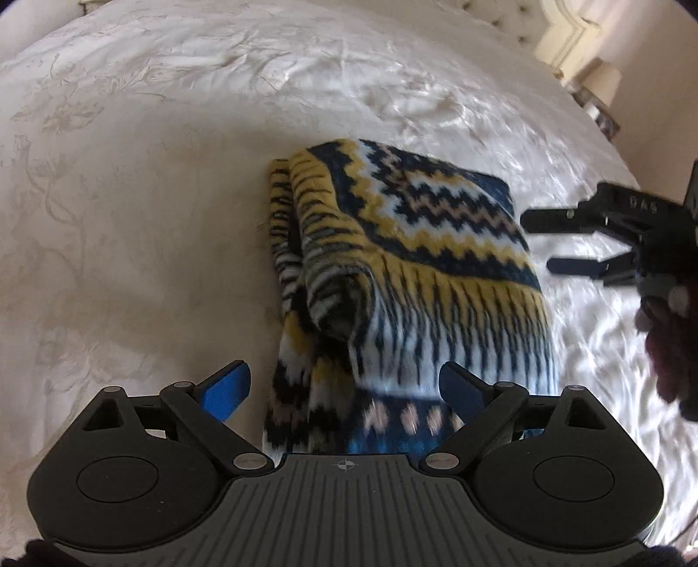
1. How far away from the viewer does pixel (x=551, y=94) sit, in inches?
33.1in
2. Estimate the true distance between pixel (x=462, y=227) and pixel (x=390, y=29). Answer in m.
0.731m
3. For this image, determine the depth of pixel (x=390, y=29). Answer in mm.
616mm
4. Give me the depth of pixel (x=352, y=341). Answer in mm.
157mm
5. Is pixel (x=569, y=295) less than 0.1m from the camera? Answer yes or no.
No
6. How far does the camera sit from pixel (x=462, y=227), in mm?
222mm
